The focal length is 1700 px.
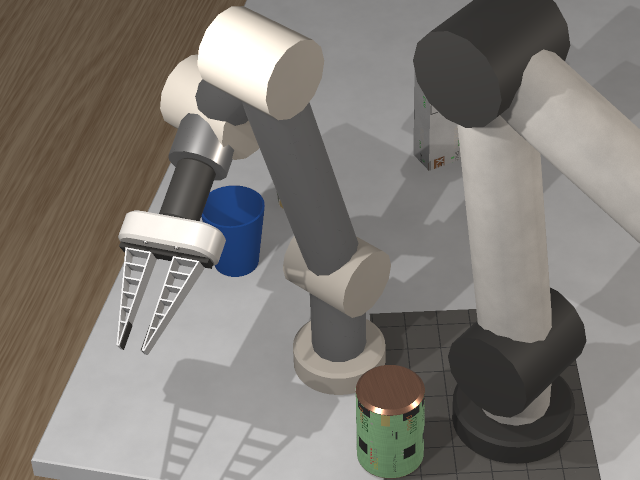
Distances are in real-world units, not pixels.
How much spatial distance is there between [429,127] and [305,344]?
1.286ft

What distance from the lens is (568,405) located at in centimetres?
189.2

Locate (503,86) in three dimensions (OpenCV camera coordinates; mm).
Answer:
(169, -142, 1570)

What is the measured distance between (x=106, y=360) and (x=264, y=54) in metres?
0.58

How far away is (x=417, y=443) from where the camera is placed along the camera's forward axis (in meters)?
1.84

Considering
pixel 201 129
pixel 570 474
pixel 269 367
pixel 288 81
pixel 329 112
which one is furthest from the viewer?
pixel 329 112

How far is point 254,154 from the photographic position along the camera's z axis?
2.30 meters

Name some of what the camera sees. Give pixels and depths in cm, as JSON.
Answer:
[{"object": "can", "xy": [390, 421], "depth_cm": 179.9}]

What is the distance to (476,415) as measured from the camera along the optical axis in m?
1.89

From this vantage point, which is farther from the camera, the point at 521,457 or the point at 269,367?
the point at 269,367

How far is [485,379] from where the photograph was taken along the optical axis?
5.973 ft

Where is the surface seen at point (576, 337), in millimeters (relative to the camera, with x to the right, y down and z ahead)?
(277, 105, 1836)

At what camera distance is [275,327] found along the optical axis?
80.62 inches

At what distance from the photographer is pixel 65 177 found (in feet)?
11.84

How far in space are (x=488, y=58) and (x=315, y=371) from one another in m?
0.52

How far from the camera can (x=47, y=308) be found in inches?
130.21

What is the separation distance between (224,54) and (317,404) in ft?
1.70

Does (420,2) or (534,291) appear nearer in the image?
(534,291)
